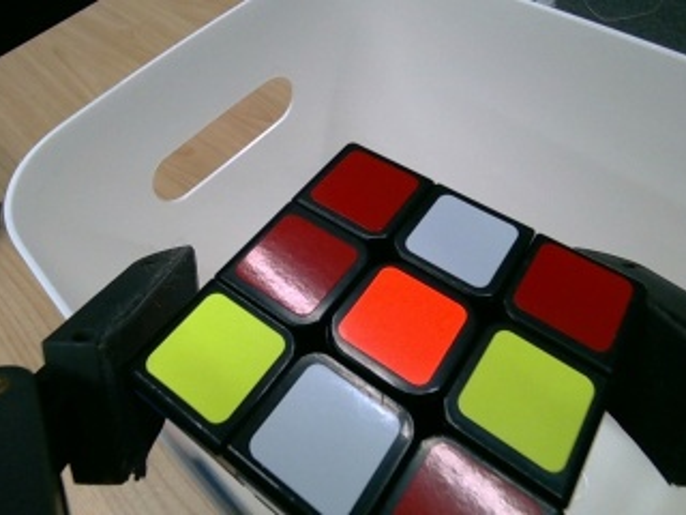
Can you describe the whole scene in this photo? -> A black-framed puzzle cube with red, orange, yellow-green and pale grey stickers is held between two black gripper fingers. Behind and below it is a white plastic bin with an oval handle cut-out. The bin stands on a light wood-grain surface.
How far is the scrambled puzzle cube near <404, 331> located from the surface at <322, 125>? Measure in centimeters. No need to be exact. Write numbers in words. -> twenty-one centimetres
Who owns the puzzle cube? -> Can't tell from the photo.
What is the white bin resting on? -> A light wood-grain surface.
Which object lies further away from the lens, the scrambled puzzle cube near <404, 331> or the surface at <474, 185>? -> the surface at <474, 185>
